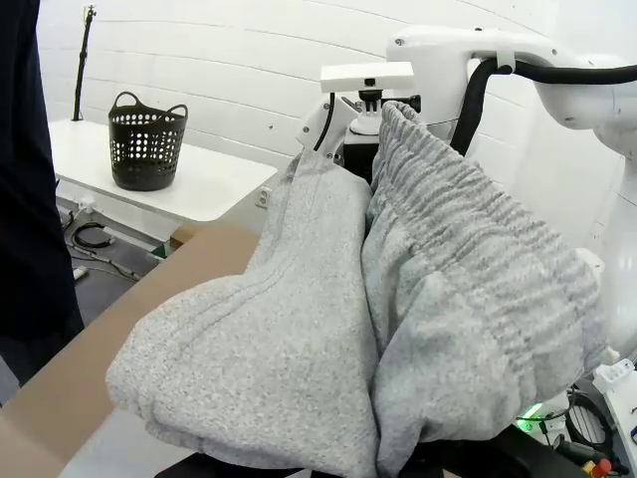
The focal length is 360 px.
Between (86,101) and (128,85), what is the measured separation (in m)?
0.369

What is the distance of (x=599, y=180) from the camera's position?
139.2 cm

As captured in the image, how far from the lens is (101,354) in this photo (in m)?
0.422

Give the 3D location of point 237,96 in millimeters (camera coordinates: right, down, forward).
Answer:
(-395, -722, 1635)

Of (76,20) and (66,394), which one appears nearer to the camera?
(66,394)

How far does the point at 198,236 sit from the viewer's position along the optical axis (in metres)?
0.755

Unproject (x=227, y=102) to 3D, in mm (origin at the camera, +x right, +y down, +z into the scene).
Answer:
(-449, -701, 1653)

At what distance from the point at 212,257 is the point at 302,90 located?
3.812 ft

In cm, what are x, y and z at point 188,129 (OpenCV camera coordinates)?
(-67.8, -59.5, 174.1)

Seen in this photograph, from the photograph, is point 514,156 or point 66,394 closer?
point 66,394

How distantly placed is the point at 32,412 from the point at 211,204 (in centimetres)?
69.1

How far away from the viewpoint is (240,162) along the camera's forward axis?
49.56 inches

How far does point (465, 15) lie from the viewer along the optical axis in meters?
1.311

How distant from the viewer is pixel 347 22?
4.670 ft

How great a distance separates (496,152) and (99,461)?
1767 mm

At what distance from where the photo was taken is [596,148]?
52.48 inches

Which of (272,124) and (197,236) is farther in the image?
(272,124)

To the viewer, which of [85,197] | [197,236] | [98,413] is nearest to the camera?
[98,413]

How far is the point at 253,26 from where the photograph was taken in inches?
58.36

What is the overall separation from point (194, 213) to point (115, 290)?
1174 millimetres

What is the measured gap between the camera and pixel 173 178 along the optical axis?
0.951 metres

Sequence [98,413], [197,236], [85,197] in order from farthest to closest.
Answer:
1. [85,197]
2. [197,236]
3. [98,413]

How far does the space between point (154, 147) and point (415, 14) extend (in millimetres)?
1282
